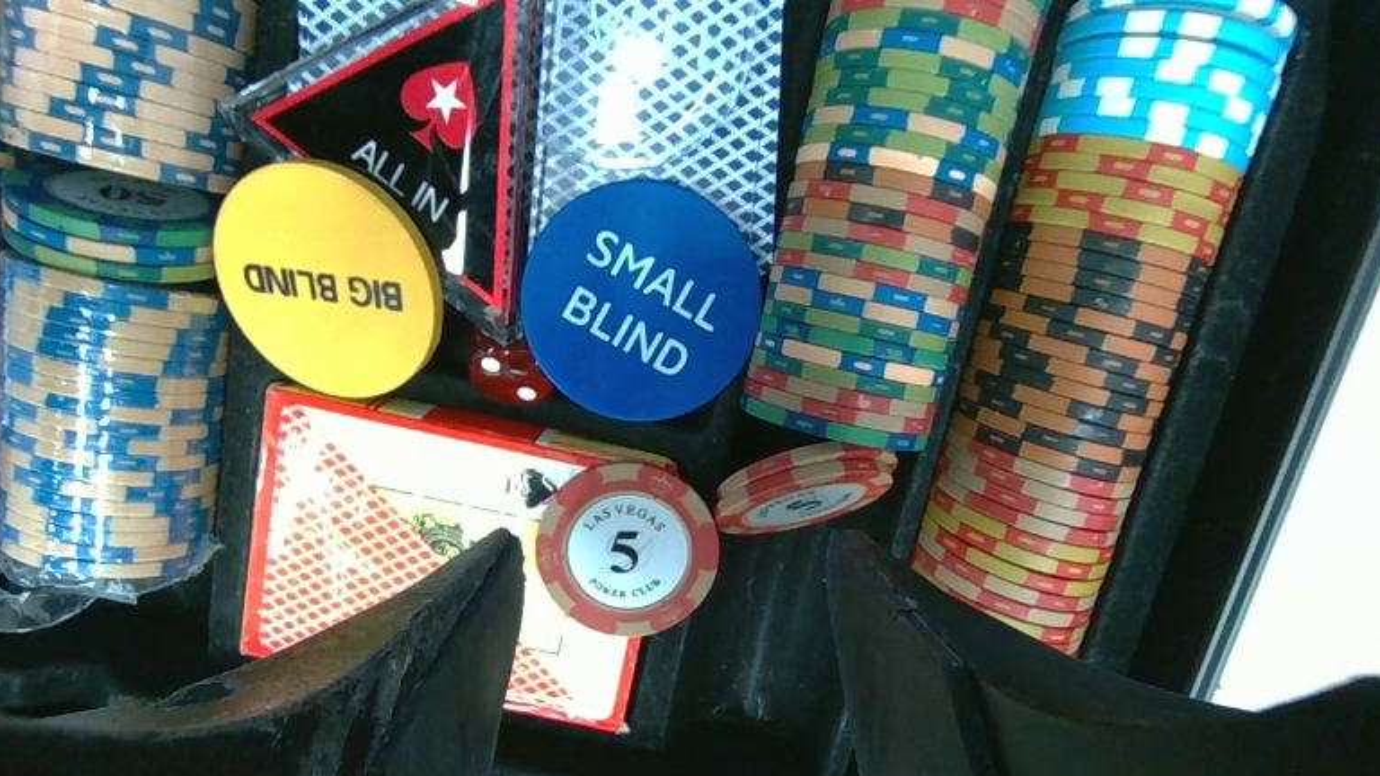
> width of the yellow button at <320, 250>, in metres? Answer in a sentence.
The true width of the yellow button at <320, 250> is 0.048 m.
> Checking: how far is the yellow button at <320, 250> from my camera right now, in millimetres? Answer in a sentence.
The camera is separated from the yellow button at <320, 250> by 149 mm.
